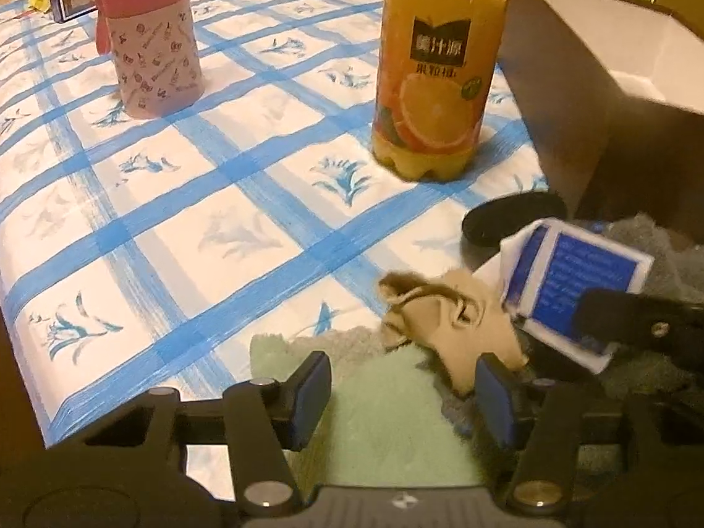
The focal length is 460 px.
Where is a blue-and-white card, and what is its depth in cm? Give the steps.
Position in the image: (572, 287)
Endpoints: (533, 337), (584, 228)
Apparent size = √((584 − 533)² + (337 − 228)²) = 120 px
Real size ≈ 5.1 cm
Distance from the camera = focal length × real size ÷ apparent size = 460 × 5.1 ÷ 120 = 19.6 cm
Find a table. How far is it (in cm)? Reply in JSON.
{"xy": [200, 203], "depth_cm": 30.5}
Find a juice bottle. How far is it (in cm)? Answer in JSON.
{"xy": [448, 31], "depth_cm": 26.7}
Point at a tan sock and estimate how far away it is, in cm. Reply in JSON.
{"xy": [453, 324], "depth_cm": 19.5}
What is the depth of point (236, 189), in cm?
31.9
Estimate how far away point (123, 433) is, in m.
0.074
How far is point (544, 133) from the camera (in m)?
0.372
